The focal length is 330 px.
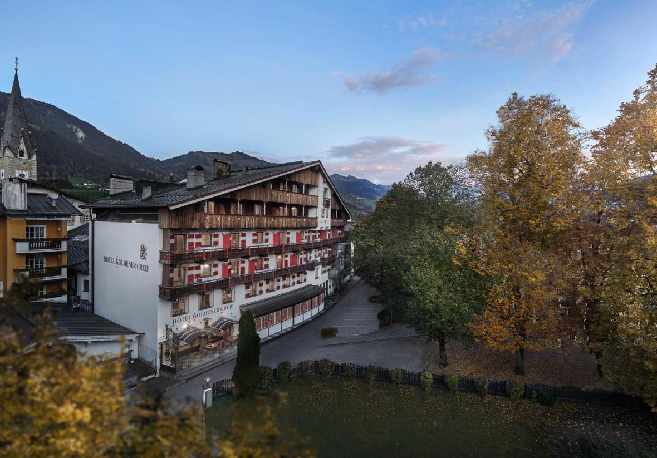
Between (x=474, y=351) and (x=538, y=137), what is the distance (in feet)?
54.4

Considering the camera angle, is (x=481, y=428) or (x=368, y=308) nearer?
(x=481, y=428)

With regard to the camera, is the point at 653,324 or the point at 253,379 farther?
the point at 253,379

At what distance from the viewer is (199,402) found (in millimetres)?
19516

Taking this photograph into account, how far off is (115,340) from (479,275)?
25390mm

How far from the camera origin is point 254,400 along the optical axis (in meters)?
19.4

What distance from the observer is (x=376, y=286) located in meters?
37.6

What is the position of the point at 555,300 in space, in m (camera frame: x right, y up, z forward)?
(13.68, -4.35, 19.79)

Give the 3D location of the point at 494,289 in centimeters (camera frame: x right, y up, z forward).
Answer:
(1006, -367, 1995)

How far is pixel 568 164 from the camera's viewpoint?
58.7 ft

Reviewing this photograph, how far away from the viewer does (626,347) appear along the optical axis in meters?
15.4

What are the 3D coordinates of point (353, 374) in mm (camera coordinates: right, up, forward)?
(1673, -9876, 22118)

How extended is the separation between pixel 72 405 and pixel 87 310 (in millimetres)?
30330

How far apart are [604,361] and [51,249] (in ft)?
133

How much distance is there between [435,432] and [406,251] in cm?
1760

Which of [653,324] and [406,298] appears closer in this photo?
[653,324]

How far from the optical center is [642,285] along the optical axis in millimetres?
15024

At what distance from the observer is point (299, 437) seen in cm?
573

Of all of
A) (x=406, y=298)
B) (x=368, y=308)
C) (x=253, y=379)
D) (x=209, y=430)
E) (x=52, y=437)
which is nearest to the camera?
(x=52, y=437)

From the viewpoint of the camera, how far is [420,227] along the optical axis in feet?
114

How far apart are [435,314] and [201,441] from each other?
1954cm

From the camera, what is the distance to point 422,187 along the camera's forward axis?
1552 inches

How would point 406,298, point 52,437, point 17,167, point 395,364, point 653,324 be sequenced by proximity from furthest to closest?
1. point 17,167
2. point 406,298
3. point 395,364
4. point 653,324
5. point 52,437
